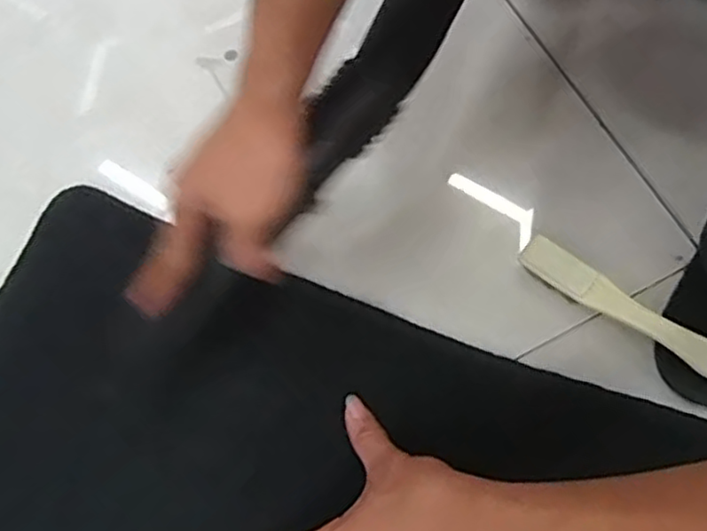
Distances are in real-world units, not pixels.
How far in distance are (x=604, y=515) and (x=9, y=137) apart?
554 mm

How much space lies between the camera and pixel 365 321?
499mm

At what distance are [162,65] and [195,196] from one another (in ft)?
0.840

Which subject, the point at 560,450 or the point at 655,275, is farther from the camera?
the point at 655,275

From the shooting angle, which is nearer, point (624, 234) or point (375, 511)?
point (375, 511)

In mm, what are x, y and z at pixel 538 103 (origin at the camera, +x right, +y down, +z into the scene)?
(160, -140, 576)

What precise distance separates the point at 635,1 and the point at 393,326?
379 millimetres

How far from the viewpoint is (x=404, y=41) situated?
0.449 m

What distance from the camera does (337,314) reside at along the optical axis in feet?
1.632

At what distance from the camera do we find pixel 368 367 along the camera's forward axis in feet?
1.598

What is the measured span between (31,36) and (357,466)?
49.7 centimetres

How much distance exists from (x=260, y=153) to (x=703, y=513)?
290 millimetres

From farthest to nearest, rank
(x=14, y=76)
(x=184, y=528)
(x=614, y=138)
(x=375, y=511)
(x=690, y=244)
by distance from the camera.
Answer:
(x=14, y=76)
(x=614, y=138)
(x=690, y=244)
(x=184, y=528)
(x=375, y=511)

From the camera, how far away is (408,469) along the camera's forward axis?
1.316 feet

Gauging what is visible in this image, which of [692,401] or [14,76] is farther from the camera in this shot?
[14,76]

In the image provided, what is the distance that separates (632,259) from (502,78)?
0.635 ft

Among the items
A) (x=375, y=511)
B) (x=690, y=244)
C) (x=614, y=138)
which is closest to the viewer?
(x=375, y=511)

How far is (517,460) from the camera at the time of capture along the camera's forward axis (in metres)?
0.455

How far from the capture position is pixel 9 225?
56.3 cm

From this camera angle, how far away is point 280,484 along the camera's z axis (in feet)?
1.507

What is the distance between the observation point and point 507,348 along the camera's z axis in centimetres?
49.2

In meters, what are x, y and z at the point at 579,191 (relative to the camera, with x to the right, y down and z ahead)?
(0.188, -0.062, 0.551)

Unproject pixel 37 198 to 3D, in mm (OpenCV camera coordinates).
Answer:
(-257, -55, 570)
